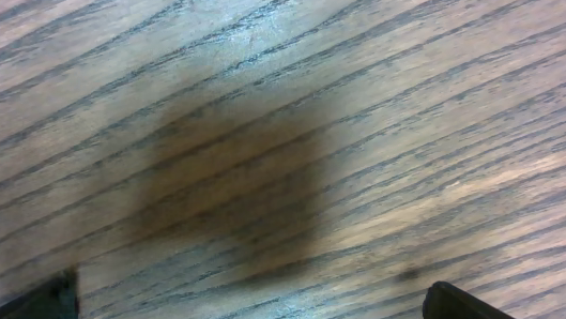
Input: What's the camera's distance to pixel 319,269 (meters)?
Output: It's 0.104 m away.
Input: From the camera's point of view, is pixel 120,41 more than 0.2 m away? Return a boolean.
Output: False
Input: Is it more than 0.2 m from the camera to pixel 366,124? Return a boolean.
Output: False
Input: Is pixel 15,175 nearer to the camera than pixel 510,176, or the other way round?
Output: Pixel 15,175, I think.
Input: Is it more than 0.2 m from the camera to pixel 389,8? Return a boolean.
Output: False
